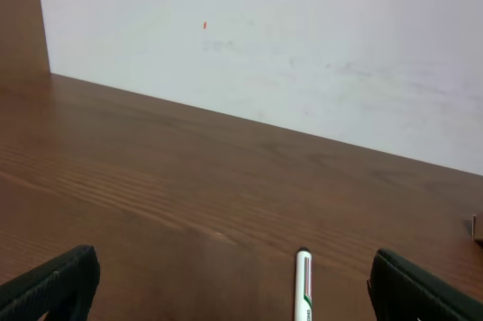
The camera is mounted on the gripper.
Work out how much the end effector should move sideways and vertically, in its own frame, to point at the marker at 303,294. right 6.6 centimeters, then down 15.7 centimeters
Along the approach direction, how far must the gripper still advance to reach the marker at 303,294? 11.5 centimeters
